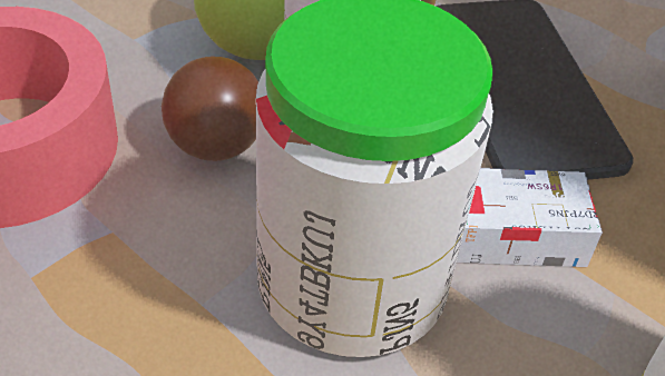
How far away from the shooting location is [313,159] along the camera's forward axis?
29.2cm

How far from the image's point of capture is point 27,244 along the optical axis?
15.86 inches

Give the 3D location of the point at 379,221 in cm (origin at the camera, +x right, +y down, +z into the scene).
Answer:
(1.6, 1.2, 30.3)

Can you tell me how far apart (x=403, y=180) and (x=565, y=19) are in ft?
0.994

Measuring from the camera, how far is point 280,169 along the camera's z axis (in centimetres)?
30.7

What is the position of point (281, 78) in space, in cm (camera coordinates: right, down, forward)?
(-1.7, -3.7, 29.2)

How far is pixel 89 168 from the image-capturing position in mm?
419

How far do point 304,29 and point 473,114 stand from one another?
2.68 inches

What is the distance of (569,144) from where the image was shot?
45.8cm

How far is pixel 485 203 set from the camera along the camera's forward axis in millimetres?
402

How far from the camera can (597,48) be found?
53.0 centimetres

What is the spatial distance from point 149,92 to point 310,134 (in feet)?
0.710

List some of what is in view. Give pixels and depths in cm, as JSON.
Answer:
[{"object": "box", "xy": [530, 219], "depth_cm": 39.6}, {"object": "jar", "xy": [367, 168], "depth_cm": 28.9}, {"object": "ball", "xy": [211, 108], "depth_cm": 40.9}]

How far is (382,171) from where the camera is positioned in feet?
0.949
